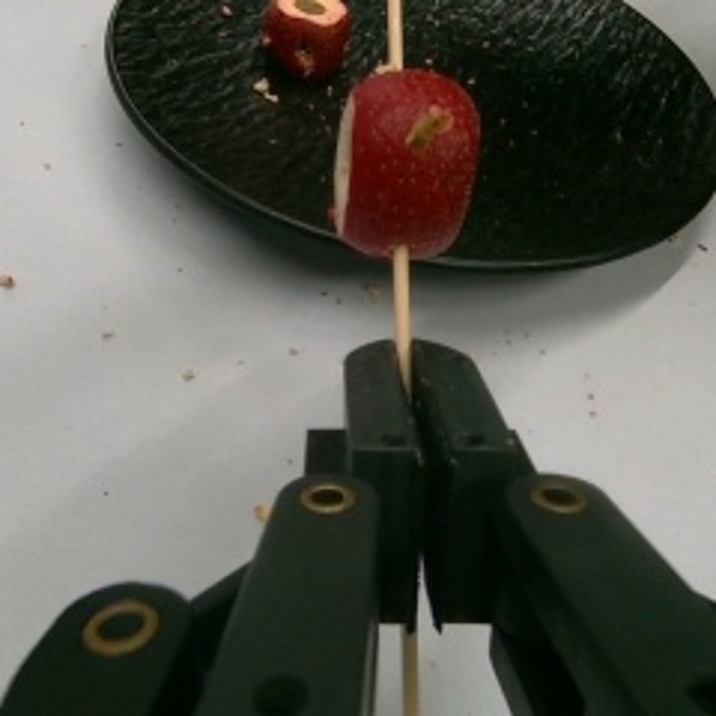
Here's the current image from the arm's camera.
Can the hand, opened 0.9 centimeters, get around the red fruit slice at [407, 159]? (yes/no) No
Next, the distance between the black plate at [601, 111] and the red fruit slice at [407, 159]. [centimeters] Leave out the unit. 17.3
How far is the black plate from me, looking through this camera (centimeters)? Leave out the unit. 23.1
